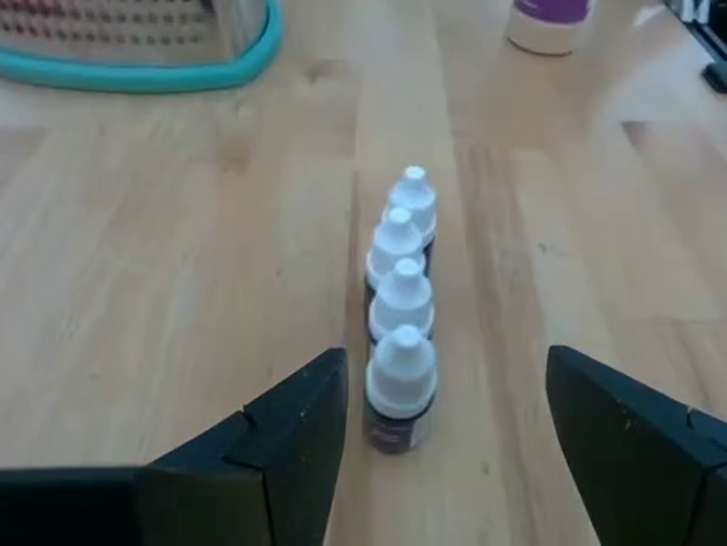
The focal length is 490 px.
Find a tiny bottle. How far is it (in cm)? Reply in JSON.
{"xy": [400, 373], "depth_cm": 11.3}
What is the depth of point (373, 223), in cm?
20.1
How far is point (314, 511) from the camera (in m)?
0.080
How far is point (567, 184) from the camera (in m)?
0.228
